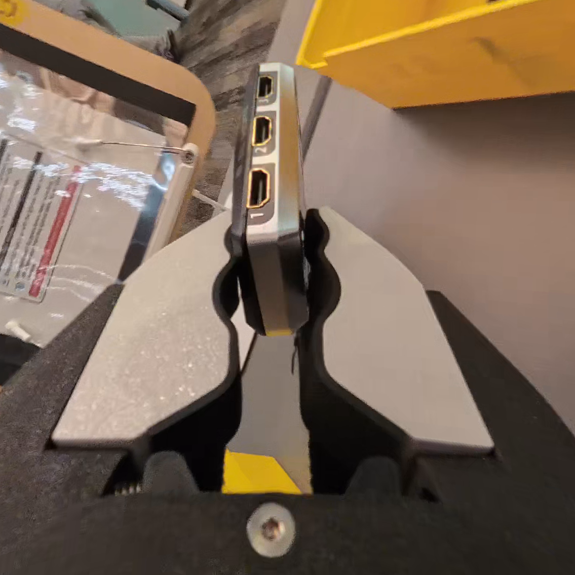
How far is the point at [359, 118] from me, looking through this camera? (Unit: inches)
Roughly 15.4 in
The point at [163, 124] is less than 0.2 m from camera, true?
No
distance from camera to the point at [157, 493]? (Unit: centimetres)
Roughly 5.6 cm
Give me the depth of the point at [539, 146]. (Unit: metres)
Roughly 0.257 m
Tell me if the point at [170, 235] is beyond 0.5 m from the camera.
No
